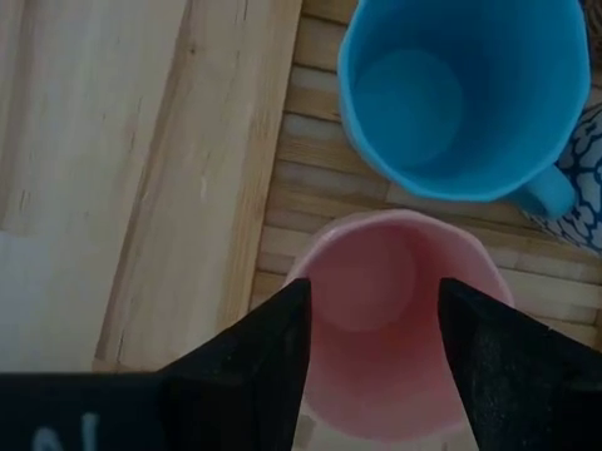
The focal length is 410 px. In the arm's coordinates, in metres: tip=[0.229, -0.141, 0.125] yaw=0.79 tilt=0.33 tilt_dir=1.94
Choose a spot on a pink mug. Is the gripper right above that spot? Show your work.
Pink mug: at (385, 313)
Going straight down, the gripper lands at: (336, 257)
Offset right in the picture ≈ 0.027 m
Offset up in the picture ≈ -0.032 m
Picture right, in the arm's axes = (cos(yaw), sin(yaw)) = (cos(0.79), sin(0.79)) = (0.704, 0.710)
Picture up, in the arm's axes = (-sin(yaw), cos(yaw)) = (-0.710, 0.704)
Move = offset right × picture right + offset up × picture up = 0.027 × (0.704, 0.710) + (-0.032) × (-0.710, 0.704) = (0.042, -0.003) m
Target = tip + move = (0.229, -0.141) + (0.042, -0.003) = (0.271, -0.144) m
Distance to move = √(0.042² + (-0.003)²) = 0.042 m
Lined up (within 0.02 m)? 0.042 ≥ 0.02, so no
